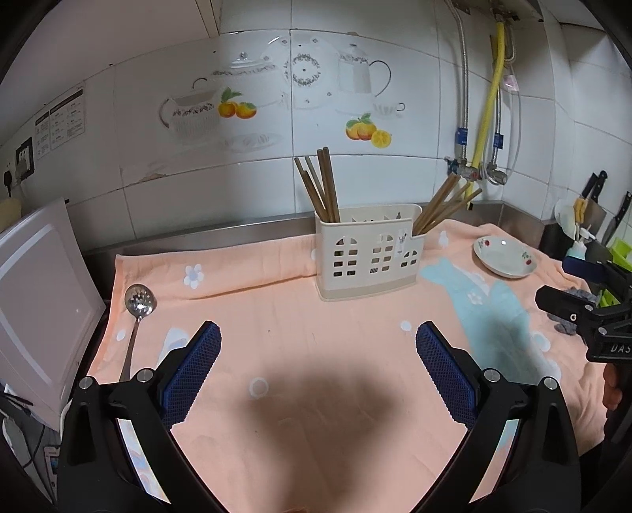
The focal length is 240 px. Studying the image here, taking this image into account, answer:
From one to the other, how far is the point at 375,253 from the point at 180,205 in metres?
0.352

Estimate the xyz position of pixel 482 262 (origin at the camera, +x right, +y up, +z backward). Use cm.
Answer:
(37.7, -1.6, -46.7)

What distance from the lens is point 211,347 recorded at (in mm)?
97

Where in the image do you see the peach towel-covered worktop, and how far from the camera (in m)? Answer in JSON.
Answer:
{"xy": [300, 339], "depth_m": 0.334}

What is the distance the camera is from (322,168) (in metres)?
0.294

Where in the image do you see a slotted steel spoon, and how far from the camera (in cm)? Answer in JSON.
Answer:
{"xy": [138, 312], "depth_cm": 34.9}

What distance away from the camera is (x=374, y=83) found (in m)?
0.367

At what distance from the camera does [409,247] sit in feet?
1.290

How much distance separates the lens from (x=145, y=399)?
51 millimetres

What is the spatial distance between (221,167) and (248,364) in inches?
12.50

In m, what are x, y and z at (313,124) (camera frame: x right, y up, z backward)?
(-0.008, 0.230, -0.385)

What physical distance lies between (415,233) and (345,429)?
0.311 meters

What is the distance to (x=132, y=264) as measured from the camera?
0.353 m

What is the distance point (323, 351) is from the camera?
315 millimetres

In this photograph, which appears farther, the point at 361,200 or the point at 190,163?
the point at 361,200

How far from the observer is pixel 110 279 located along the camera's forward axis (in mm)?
360

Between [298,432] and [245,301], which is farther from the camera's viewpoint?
[245,301]

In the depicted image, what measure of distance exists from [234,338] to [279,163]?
30.0cm

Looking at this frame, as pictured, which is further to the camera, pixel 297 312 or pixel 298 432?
pixel 297 312
